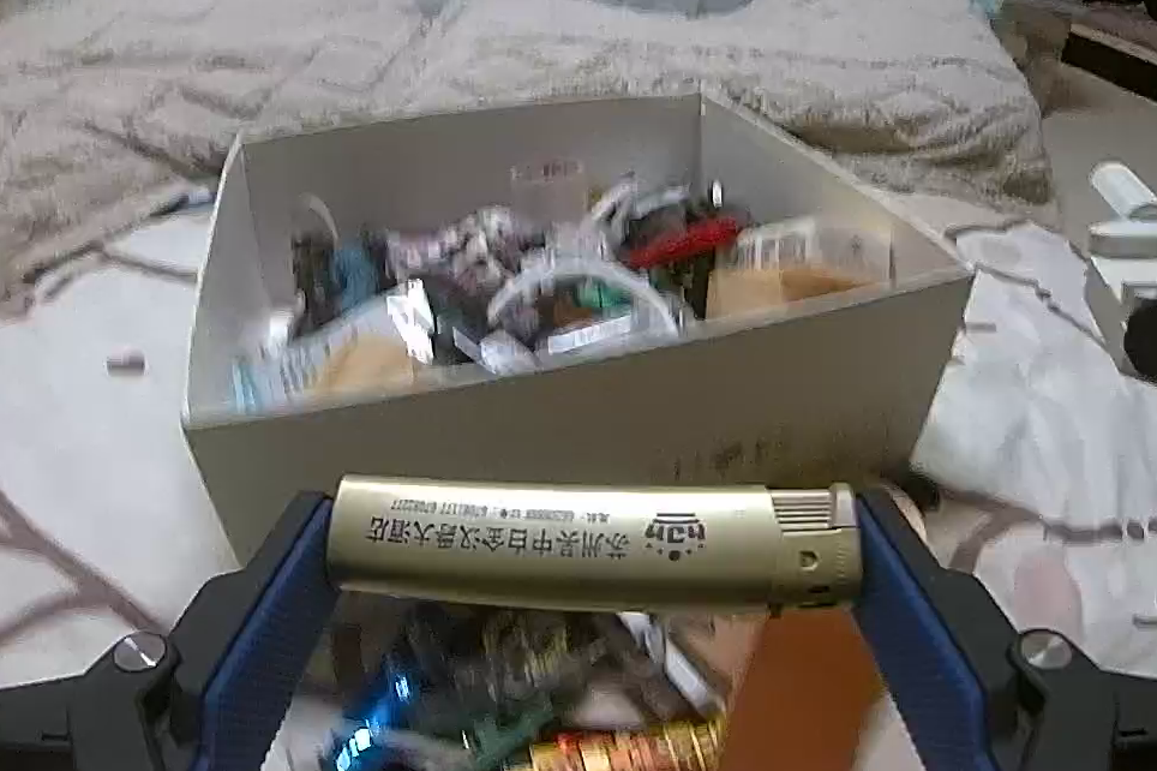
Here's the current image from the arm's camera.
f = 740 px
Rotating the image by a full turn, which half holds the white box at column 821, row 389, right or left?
right
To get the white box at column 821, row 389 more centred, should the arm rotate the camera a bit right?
yes
